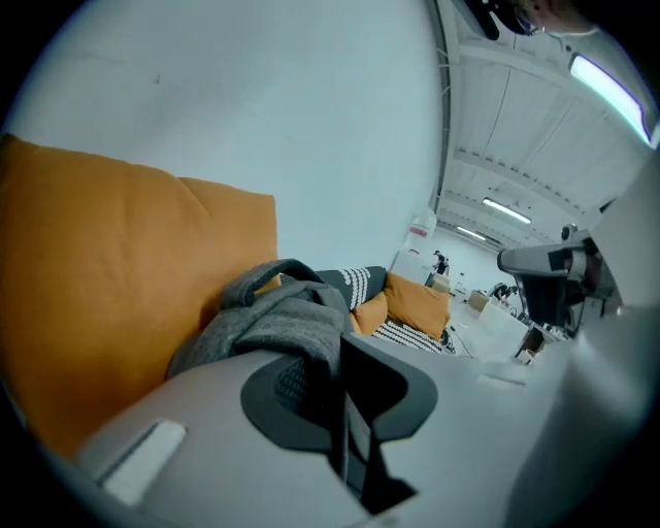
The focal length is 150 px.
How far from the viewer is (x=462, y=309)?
11.265 ft

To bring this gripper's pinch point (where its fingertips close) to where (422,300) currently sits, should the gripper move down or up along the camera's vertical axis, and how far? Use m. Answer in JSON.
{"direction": "down", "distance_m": 0.204}

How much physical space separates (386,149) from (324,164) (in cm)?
39.3

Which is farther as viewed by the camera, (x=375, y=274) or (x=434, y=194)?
(x=434, y=194)

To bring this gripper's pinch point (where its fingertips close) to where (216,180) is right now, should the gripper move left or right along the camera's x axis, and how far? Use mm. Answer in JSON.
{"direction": "left", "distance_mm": 184}

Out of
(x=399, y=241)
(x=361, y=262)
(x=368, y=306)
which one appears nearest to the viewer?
(x=368, y=306)

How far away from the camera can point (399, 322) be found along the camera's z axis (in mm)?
923

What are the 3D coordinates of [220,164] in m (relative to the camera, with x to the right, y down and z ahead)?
(-0.168, -0.149, 0.183)

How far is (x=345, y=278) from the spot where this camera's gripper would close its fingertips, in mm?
484

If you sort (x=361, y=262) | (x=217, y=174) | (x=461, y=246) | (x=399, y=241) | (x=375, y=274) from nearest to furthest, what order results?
(x=217, y=174) < (x=361, y=262) < (x=375, y=274) < (x=399, y=241) < (x=461, y=246)

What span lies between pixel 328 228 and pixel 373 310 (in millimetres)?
484

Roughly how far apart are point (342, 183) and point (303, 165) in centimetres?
16.4

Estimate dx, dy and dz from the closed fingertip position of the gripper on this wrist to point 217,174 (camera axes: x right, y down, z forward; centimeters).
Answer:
(-18.2, -18.7, 7.7)

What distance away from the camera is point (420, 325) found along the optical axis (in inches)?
34.66

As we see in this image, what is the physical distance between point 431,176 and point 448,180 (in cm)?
147.6

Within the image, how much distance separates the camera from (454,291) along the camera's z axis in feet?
16.757

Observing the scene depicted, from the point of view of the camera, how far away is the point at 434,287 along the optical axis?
12.719 feet

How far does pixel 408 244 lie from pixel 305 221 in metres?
1.435

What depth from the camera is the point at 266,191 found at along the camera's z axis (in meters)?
0.268

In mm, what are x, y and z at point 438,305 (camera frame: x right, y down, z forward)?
(747, 300, 944)

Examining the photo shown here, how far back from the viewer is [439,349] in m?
0.773

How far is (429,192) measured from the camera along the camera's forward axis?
79.82 inches

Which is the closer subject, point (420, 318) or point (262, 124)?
point (262, 124)

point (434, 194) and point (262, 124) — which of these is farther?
point (434, 194)

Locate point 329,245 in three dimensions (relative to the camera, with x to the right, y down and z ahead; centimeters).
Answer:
(-0.7, -5.7, 51.7)

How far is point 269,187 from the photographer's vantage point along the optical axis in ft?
0.879

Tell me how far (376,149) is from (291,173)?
0.408 metres
